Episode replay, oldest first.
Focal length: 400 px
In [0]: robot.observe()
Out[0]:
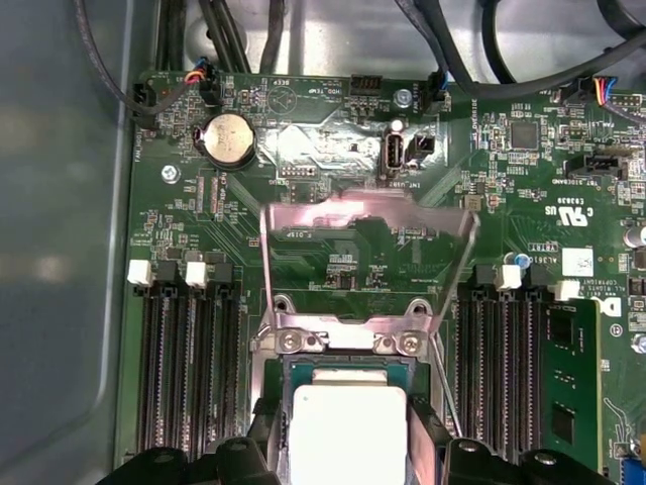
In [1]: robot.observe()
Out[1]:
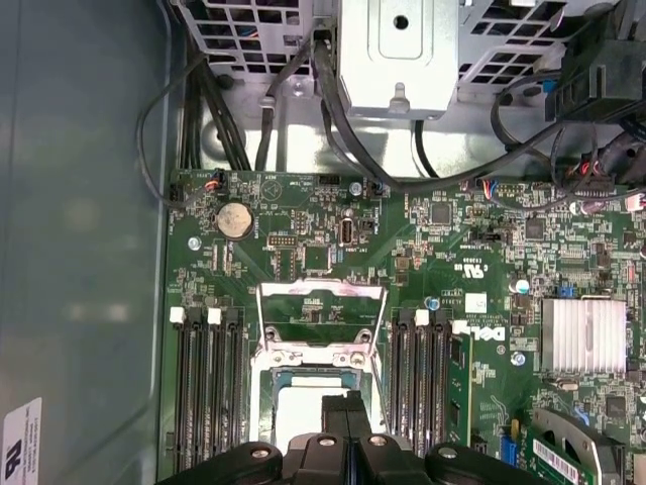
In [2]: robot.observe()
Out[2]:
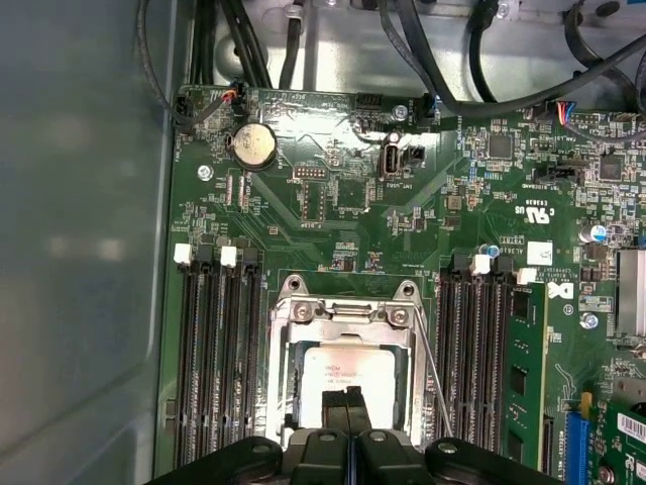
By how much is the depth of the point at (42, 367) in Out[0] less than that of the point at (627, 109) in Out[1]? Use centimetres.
6cm
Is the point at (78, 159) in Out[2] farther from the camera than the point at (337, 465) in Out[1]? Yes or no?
yes
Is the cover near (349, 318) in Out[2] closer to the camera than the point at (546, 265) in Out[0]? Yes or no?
no
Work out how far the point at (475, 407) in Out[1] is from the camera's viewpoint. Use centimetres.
24cm
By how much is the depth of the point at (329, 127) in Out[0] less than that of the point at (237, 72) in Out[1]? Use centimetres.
8cm
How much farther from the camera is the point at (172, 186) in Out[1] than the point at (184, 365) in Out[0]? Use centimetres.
7cm
